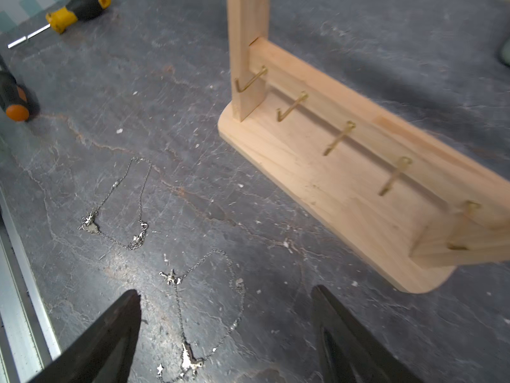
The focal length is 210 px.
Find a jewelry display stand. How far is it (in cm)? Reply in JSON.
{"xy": [425, 213], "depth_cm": 20.0}
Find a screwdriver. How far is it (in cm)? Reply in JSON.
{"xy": [10, 96], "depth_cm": 28.5}
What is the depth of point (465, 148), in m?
0.228
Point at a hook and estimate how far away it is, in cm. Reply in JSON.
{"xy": [302, 99], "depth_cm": 17.1}
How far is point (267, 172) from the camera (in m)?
0.232
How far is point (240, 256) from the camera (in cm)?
21.1
